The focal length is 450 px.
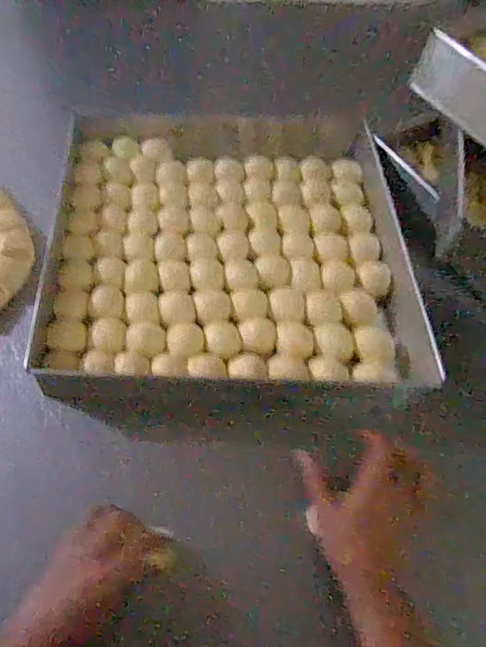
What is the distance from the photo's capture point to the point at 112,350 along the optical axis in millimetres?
479

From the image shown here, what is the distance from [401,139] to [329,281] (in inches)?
11.01

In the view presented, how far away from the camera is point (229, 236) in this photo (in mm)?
595

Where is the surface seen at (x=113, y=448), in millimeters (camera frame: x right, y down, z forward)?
(-133, 127, 439)

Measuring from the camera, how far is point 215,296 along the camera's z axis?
1.786 feet

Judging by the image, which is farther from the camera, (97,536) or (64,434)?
(64,434)

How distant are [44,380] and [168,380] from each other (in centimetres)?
13.0

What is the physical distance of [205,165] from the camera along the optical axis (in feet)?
2.16

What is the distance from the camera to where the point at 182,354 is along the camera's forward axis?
491mm

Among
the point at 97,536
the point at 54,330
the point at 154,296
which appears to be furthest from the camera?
the point at 154,296

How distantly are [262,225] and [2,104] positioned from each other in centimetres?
55.9

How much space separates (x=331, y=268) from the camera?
590 mm

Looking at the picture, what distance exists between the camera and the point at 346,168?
68.8 centimetres

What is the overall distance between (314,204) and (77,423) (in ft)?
1.39

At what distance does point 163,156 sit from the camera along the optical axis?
0.66m

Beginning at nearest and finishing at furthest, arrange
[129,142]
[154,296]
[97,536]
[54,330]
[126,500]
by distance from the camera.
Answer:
[97,536], [126,500], [54,330], [154,296], [129,142]

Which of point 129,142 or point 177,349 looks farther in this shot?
point 129,142

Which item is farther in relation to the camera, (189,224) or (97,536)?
(189,224)

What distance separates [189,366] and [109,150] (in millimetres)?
361

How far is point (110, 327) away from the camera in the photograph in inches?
19.45

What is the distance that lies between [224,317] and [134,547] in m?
0.26

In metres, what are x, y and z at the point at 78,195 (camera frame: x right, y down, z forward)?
(-0.222, -0.171, 0.588)

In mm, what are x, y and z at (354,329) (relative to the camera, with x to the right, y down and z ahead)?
(119, 8, 545)
